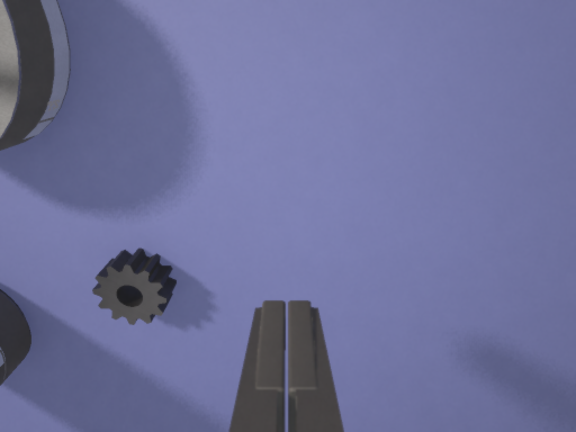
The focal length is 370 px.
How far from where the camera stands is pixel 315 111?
14.2 centimetres

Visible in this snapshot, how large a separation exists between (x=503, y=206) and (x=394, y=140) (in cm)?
5.7

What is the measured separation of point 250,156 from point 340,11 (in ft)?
0.203

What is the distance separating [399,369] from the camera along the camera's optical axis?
0.197 meters

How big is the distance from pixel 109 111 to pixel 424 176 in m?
0.129

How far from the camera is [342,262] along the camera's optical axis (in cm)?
17.0

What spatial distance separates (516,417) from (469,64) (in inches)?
7.77

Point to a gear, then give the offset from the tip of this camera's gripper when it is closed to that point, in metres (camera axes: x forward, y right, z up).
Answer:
[140, 277], offset (0.052, -0.064, 0.004)

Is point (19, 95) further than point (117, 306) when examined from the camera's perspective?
No

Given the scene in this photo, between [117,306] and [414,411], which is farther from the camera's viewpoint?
[414,411]

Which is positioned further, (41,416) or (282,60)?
(41,416)

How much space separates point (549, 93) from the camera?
136mm

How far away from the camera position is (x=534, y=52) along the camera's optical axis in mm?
130

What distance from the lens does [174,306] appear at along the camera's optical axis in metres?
0.184

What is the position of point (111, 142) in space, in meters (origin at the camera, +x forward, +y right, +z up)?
(0.149, -0.072, 0.030)

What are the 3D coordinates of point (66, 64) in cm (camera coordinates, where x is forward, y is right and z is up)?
(13.1, -7.9, 5.4)

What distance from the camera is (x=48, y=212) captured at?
16.4 cm

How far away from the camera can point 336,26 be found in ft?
0.423
